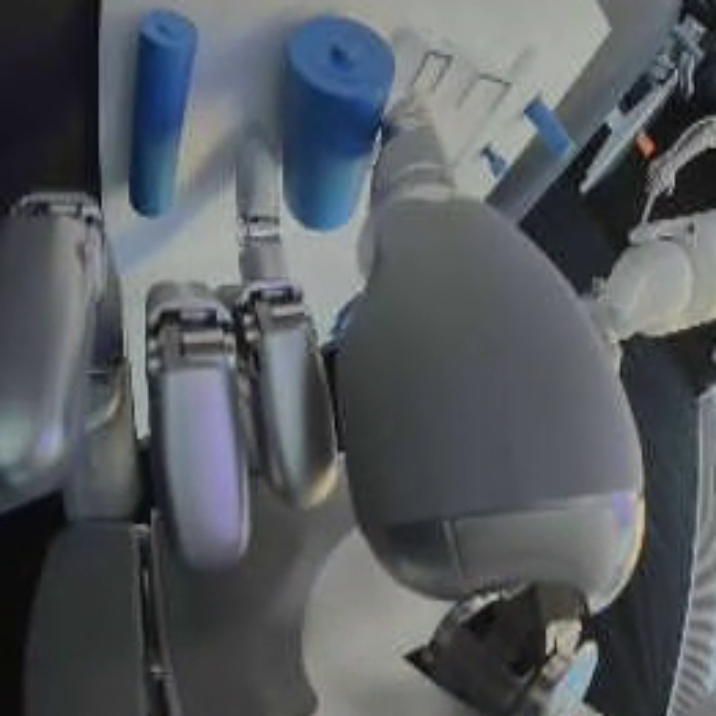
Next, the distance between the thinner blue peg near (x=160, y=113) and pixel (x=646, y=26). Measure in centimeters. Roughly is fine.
About 56 centimeters.
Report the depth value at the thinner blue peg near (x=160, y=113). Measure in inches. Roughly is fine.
About 3 inches.
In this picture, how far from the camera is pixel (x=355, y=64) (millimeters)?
About 93 millimeters.
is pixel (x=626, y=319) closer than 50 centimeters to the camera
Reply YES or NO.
YES.
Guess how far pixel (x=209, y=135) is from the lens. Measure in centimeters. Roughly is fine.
About 11 centimeters.
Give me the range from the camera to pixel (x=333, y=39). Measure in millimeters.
About 91 millimeters.
